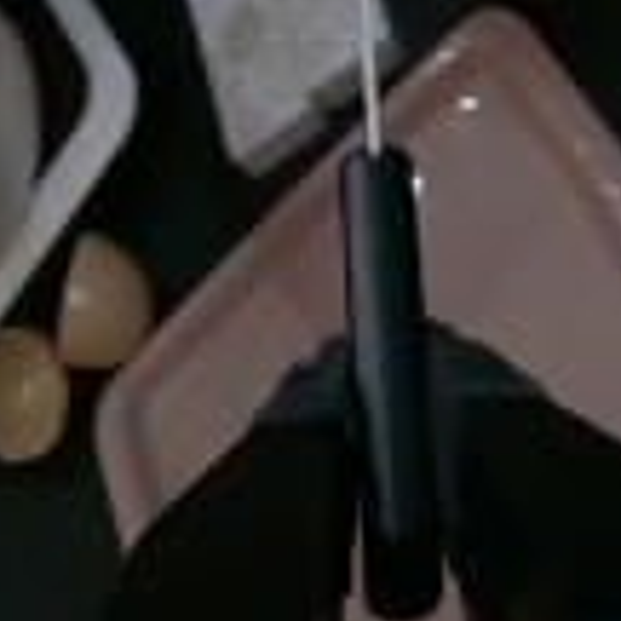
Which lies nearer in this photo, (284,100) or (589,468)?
(589,468)

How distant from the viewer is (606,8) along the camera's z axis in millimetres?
335

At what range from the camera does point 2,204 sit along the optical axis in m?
0.376

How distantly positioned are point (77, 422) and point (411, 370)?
0.995ft

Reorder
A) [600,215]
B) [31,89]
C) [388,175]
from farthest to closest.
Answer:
[31,89], [600,215], [388,175]

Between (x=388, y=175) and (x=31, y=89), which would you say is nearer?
(x=388, y=175)

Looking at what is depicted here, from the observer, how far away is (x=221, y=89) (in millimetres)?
373

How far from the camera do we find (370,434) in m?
0.125

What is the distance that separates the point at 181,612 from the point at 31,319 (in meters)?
0.339

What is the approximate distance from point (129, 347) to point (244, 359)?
50 mm

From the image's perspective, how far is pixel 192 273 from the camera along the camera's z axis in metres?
0.391

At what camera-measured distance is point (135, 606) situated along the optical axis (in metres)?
0.081

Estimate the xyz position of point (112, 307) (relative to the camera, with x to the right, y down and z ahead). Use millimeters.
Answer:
(-80, -1, 370)

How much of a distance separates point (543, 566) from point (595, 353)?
24.9 centimetres

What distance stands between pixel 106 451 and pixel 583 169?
0.694 ft

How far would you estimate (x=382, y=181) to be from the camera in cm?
13.4

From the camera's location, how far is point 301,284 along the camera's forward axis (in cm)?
36.9

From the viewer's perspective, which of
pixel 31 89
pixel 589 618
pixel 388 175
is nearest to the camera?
pixel 589 618

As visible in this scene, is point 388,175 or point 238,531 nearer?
point 238,531

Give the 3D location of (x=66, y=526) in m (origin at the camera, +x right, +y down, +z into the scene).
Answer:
(-0.106, 0.070, 0.399)

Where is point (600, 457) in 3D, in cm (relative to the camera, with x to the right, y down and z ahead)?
(3.1, 1.2, 9.7)

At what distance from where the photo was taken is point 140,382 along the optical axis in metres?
0.384

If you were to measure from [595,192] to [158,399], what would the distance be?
0.621 ft
